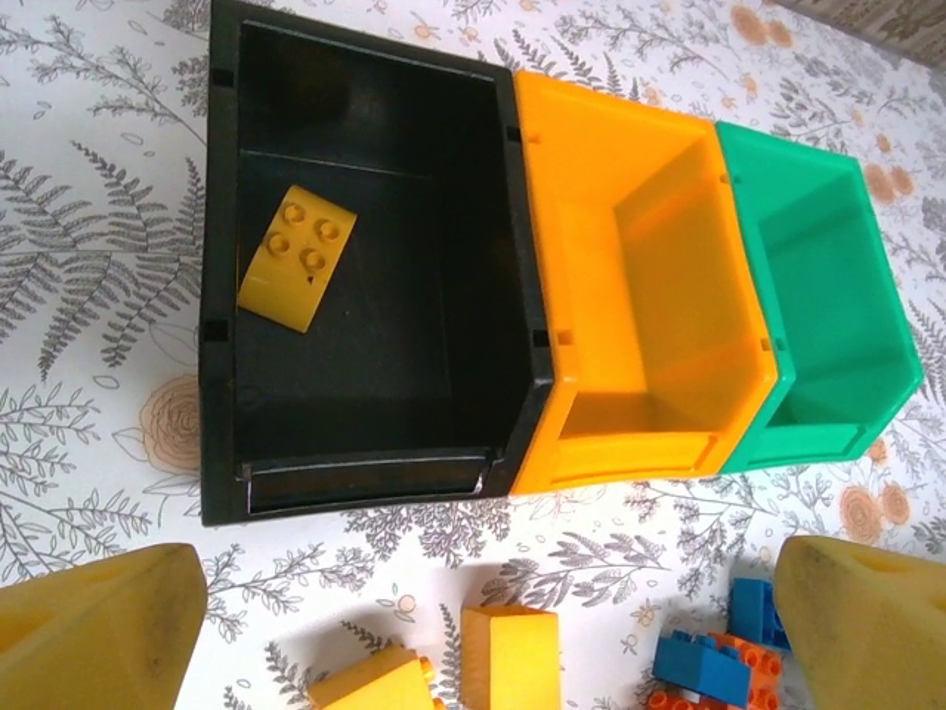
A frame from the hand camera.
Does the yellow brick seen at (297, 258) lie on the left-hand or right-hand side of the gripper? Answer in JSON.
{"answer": "left"}
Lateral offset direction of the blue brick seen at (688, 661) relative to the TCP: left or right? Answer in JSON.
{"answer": "right"}
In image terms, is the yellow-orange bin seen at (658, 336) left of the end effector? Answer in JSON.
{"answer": false}
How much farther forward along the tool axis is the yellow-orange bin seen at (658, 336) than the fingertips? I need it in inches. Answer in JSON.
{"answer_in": 8.9}
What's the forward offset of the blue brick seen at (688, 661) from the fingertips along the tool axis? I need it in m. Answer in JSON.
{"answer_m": 0.112}
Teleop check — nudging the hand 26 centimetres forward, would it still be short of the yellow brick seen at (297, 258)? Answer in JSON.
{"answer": false}
